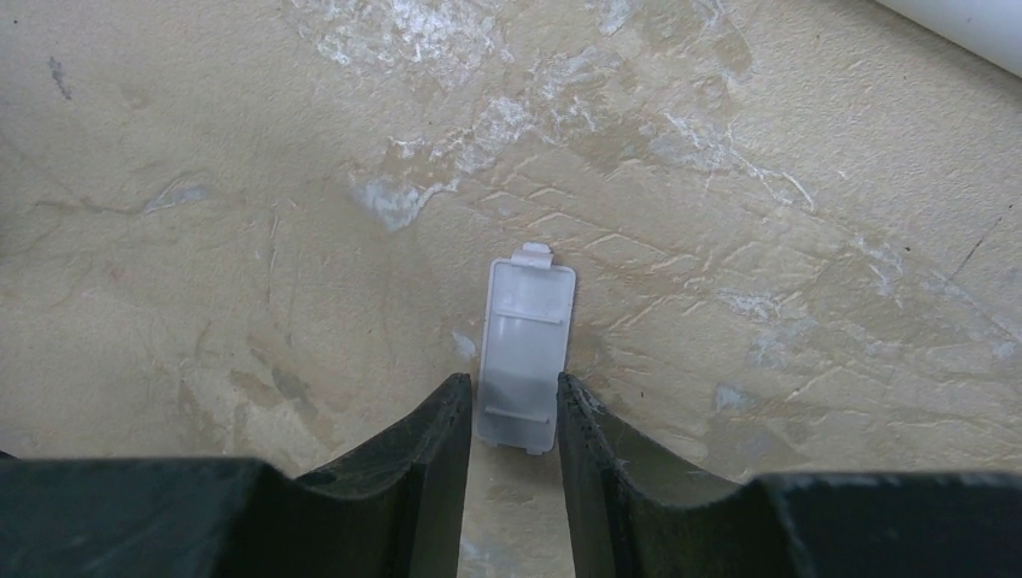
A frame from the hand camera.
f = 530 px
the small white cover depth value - 15 cm.
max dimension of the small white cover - 6 cm.
